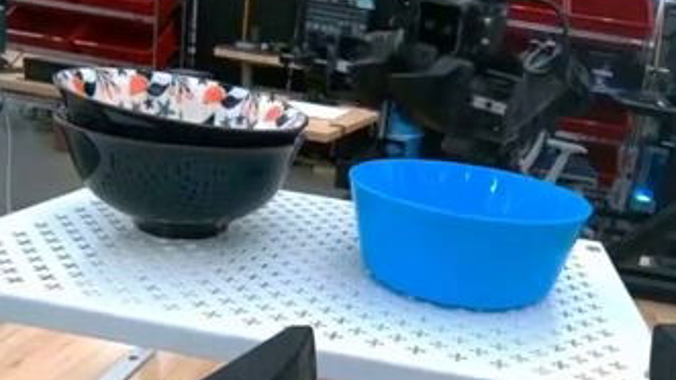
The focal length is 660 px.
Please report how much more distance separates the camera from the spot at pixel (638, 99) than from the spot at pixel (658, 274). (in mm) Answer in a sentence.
It's 2508 millimetres deeper.
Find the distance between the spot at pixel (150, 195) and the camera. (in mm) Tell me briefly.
314 millimetres.
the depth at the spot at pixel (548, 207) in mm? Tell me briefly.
Around 337 millimetres.
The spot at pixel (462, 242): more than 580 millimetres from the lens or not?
no
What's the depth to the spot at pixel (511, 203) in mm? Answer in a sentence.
I'd estimate 357 millimetres.
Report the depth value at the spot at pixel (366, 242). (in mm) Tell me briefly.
Roughly 306 millimetres from the viewpoint.
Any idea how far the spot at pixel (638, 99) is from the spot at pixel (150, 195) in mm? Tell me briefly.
~3381 millimetres
